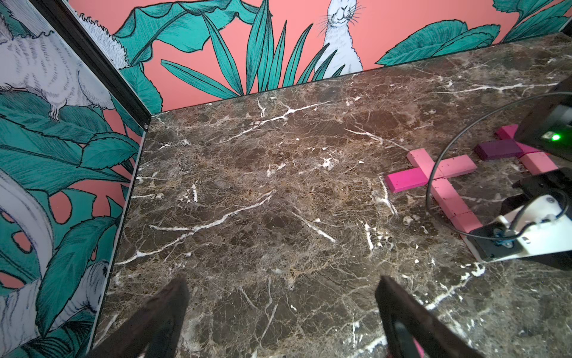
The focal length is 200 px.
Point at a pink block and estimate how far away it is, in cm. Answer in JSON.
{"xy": [408, 179], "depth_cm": 34.4}
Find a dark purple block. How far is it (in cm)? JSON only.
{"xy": [495, 149], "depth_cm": 35.8}
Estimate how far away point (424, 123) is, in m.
0.423
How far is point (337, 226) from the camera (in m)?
0.331
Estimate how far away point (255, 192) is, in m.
0.377
